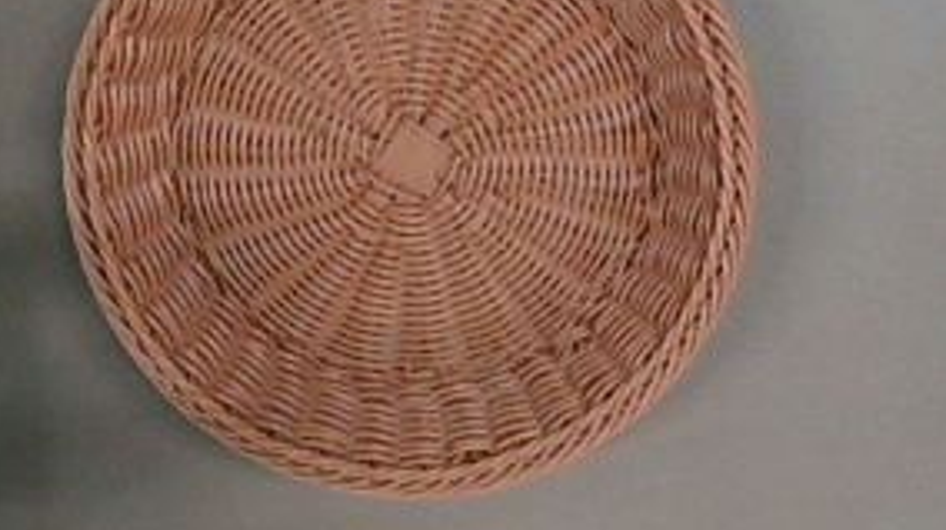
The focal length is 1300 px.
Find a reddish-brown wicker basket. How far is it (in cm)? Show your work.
Pixel: (411, 121)
Opposite edges: (69, 127), (753, 184)
Apparent size = √((753 - 69)² + (184 - 127)²) = 686 px
Physical size ≈ 28.9 cm
Depth = focal length · physical size / apparent size = 1300 · 28.9 / 686 = 54.8 cm
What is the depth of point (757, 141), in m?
0.541
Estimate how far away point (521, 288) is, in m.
0.599
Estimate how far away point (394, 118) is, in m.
0.580
